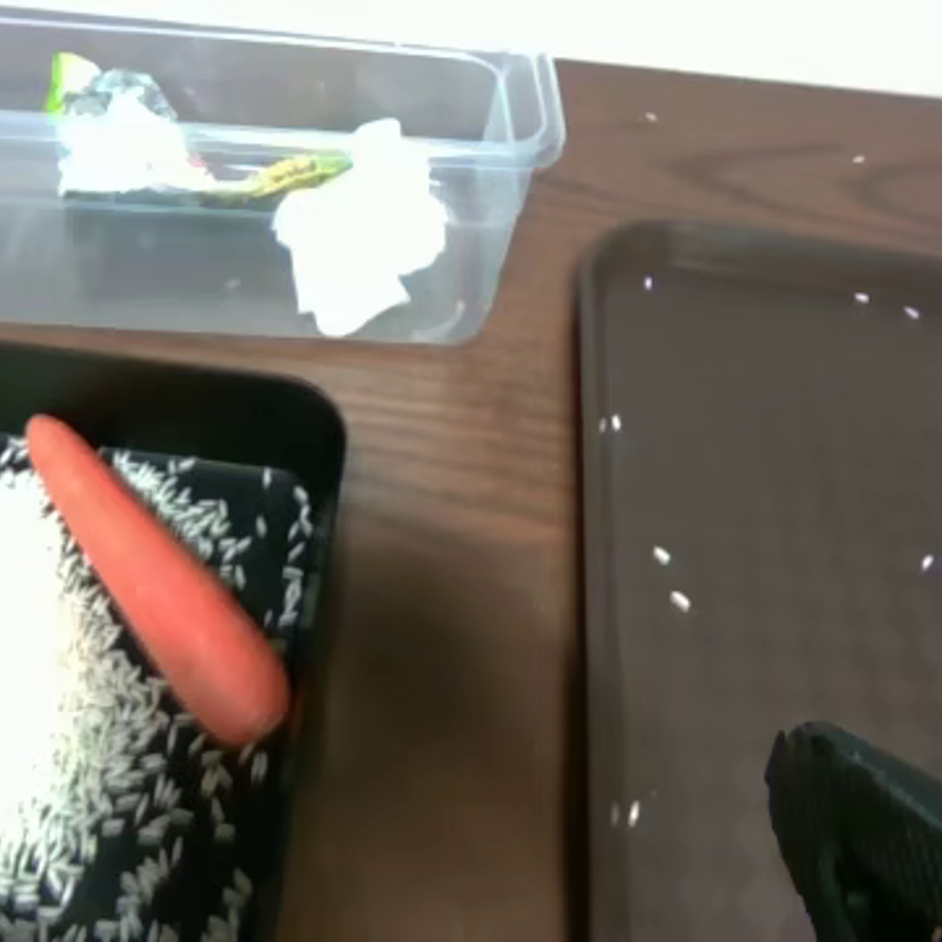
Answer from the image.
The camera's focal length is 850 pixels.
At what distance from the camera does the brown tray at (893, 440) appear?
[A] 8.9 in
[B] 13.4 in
[B]
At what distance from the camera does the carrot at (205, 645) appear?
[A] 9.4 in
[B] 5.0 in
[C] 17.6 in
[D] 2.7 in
[A]
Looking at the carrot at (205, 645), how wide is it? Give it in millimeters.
26 mm
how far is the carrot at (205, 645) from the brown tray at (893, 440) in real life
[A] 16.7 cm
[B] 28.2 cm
[B]
